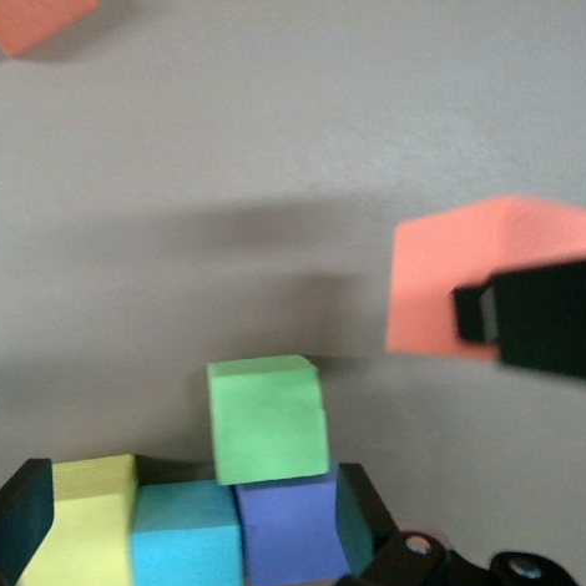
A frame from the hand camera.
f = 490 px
In the wrist view, the vertical jog that puts the tool tip in line with the orange block at <18, 24> is 20.9 cm up.
I can touch the purple block at <292, 547> with my fingertips by moving 4.7 cm right, 8.3 cm down and 9.8 cm forward.
From where the picture was taken, the orange block at <18, 24> is about 26.8 cm away.
